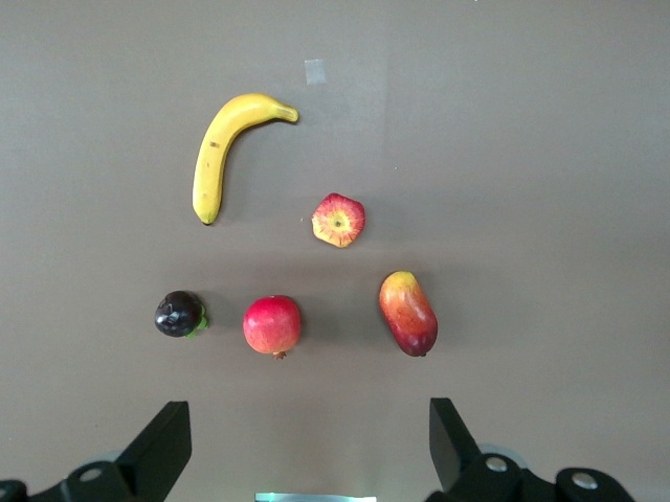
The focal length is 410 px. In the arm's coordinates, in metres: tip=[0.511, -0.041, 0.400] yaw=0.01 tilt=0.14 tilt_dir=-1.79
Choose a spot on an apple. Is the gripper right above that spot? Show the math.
Apple: pixel (340, 220)
Where the gripper would land: (338, 243)
Error right in the image ~ 0.002 m
Error up in the image ~ 0.028 m
Image right, in the arm's axes = (cos(yaw), sin(yaw)) = (cos(0.01), sin(0.01)) = (1.000, 0.010)
Image up, in the arm's axes = (-sin(yaw), cos(yaw)) = (-0.010, 1.000)
Move = error right * image right + error up * image up = 0.002 * (1.000, 0.010) + 0.028 * (-0.010, 1.000) = (0.002, 0.028) m
New position = tip + move = (0.511, -0.041) + (0.002, 0.028) = (0.513, -0.013) m
Distance to move = sqrt(0.002**2 + 0.028**2) = 0.028 m
Lined up (within 0.02 m)? 0.028 >= 0.02, so no
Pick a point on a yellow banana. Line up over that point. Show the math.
Yellow banana: pixel (222, 152)
Where the gripper would land: (338, 243)
Error right in the image ~ -0.146 m
Error up in the image ~ 0.112 m
Image right, in the arm's axes = (cos(yaw), sin(yaw)) = (cos(0.01), sin(0.01)) = (1.000, 0.010)
Image up, in the arm's axes = (-sin(yaw), cos(yaw)) = (-0.010, 1.000)
Move = error right * image right + error up * image up = -0.146 * (1.000, 0.010) + 0.112 * (-0.010, 1.000) = (-0.147, 0.111) m
New position = tip + move = (0.511, -0.041) + (-0.147, 0.111) = (0.364, 0.070) m
Distance to move = sqrt((-0.147)**2 + 0.111**2) = 0.184 m
Already lined up (within 0.02 m)? 0.184 >= 0.02, so no
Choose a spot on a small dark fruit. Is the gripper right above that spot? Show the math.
Small dark fruit: pixel (180, 315)
Where the gripper would land: (338, 243)
Error right in the image ~ -0.214 m
Error up in the image ~ -0.099 m
Image right, in the arm's axes = (cos(yaw), sin(yaw)) = (cos(0.01), sin(0.01)) = (1.000, 0.010)
Image up, in the arm's axes = (-sin(yaw), cos(yaw)) = (-0.010, 1.000)
Move = error right * image right + error up * image up = -0.214 * (1.000, 0.010) + (-0.099) * (-0.010, 1.000) = (-0.213, -0.101) m
New position = tip + move = (0.511, -0.041) + (-0.213, -0.101) = (0.298, -0.142) m
Distance to move = sqrt((-0.213)**2 + (-0.101)**2) = 0.236 m
Lined up (within 0.02 m)? 0.236 >= 0.02, so no
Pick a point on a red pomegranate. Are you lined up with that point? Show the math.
Red pomegranate: pixel (273, 325)
Where the gripper would land: (338, 243)
Error right in the image ~ -0.086 m
Error up in the image ~ -0.107 m
Image right, in the arm's axes = (cos(yaw), sin(yaw)) = (cos(0.01), sin(0.01)) = (1.000, 0.010)
Image up, in the arm's axes = (-sin(yaw), cos(yaw)) = (-0.010, 1.000)
Move = error right * image right + error up * image up = -0.086 * (1.000, 0.010) + (-0.107) * (-0.010, 1.000) = (-0.085, -0.108) m
New position = tip + move = (0.511, -0.041) + (-0.085, -0.108) = (0.426, -0.149) m
Distance to move = sqrt((-0.085)**2 + (-0.108)**2) = 0.137 m
Lined up (within 0.02 m)? 0.137 >= 0.02, so no
